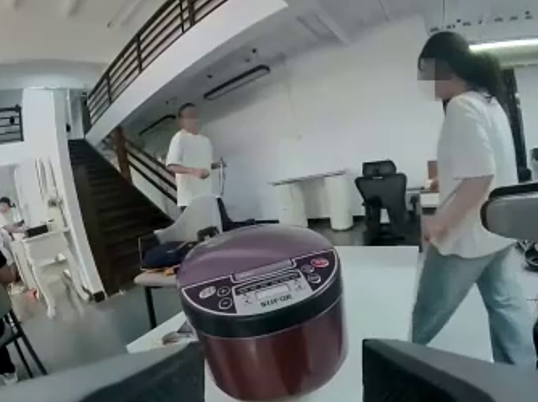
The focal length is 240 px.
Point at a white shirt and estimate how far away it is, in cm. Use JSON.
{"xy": [474, 147], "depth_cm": 59.6}
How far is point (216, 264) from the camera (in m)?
0.333
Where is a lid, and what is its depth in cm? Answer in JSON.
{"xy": [255, 246], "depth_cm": 35.7}
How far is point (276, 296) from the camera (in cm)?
26.5
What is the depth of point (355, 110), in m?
2.876
